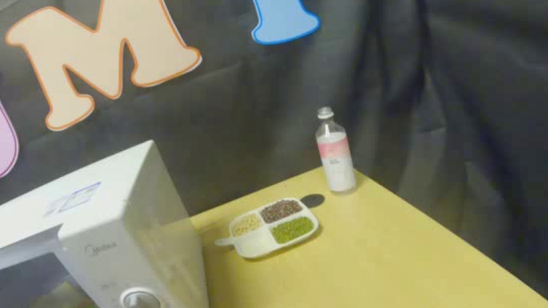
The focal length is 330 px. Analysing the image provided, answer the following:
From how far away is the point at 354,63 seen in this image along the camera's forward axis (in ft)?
2.225

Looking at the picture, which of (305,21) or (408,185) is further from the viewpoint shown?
(408,185)

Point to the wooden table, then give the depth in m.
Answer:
(395,280), 0.362 m

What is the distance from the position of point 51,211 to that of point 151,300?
6.66 inches

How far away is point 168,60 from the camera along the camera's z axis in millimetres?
584

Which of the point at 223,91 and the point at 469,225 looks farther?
the point at 469,225

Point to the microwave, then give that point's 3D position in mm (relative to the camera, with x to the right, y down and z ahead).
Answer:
[113, 242], at (-146, 86, 253)

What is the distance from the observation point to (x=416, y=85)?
742 millimetres

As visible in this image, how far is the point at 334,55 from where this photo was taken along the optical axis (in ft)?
2.185

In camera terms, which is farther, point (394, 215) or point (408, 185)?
point (408, 185)

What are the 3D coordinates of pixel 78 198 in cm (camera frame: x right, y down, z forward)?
(-22.3, 5.1, 31.5)

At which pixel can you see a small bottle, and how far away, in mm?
[336, 150], 558 mm

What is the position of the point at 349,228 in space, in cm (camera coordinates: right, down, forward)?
(12.3, 13.3, 49.2)

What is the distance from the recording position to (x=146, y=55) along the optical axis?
0.570 meters

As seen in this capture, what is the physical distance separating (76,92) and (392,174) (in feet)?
2.505

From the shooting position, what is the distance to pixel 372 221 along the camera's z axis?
0.491m

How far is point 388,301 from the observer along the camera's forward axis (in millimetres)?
333

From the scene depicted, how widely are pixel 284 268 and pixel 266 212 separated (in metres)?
0.153

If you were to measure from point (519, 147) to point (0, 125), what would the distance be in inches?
45.83

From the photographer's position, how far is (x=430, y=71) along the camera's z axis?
73.7 cm
